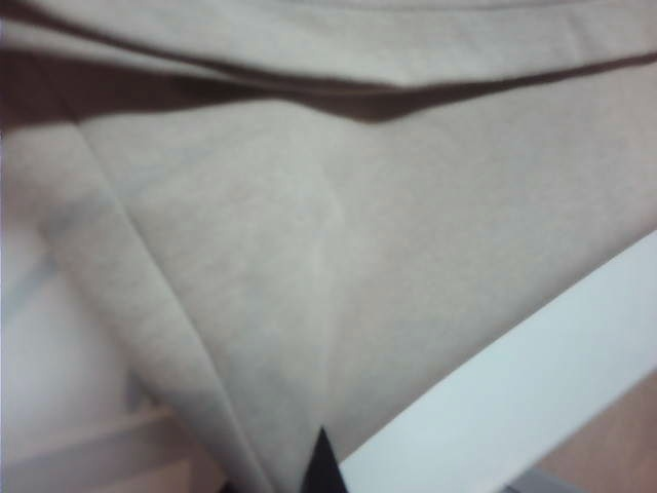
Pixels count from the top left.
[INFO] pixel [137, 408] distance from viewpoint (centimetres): 10.0
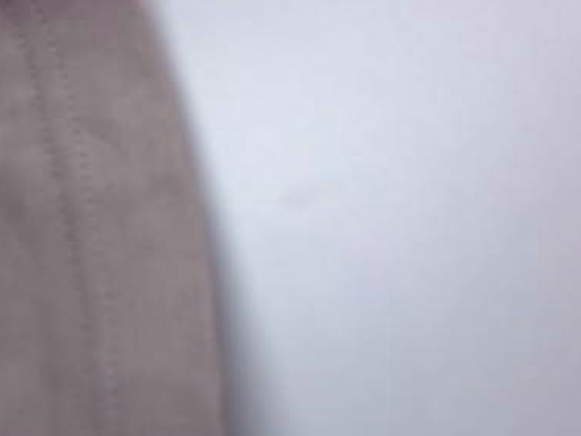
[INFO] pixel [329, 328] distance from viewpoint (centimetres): 11.0
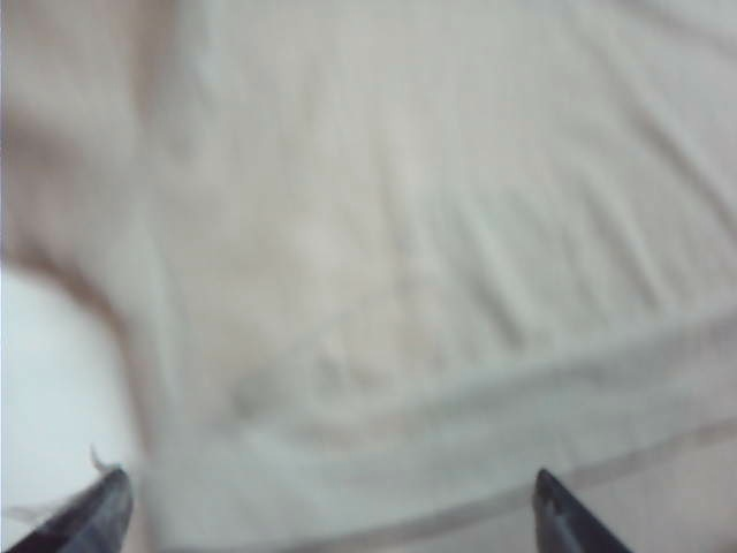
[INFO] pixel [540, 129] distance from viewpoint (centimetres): 25.8
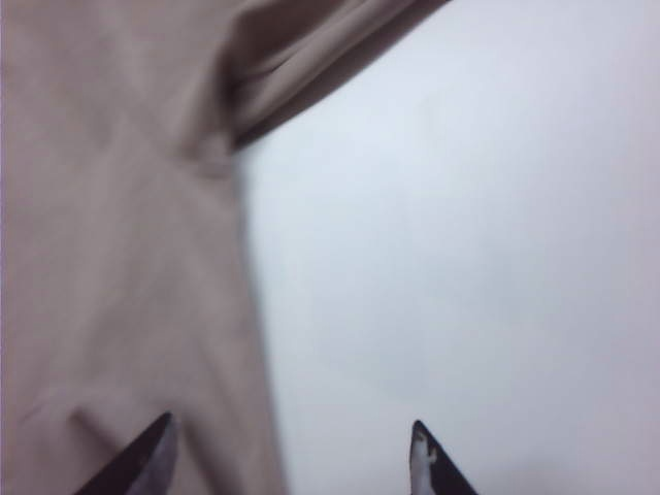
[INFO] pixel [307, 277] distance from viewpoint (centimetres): 17.0
